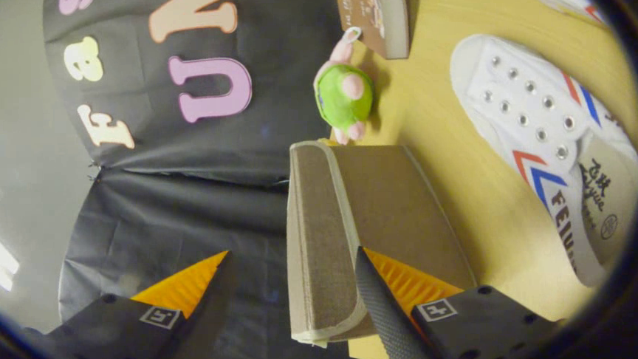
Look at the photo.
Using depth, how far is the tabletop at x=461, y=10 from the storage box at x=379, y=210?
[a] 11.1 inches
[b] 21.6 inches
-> a
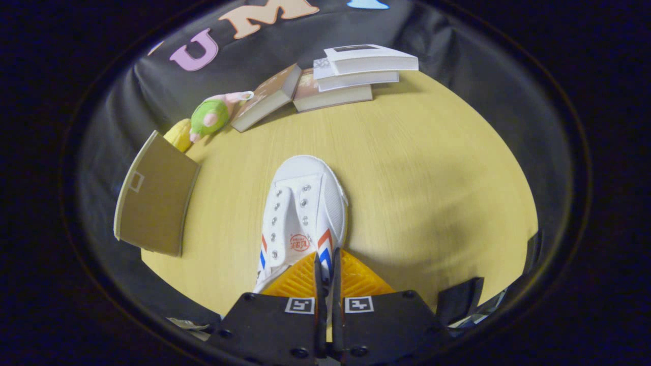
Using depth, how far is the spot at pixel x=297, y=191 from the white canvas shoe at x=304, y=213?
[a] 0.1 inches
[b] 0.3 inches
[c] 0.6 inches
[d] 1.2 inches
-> d
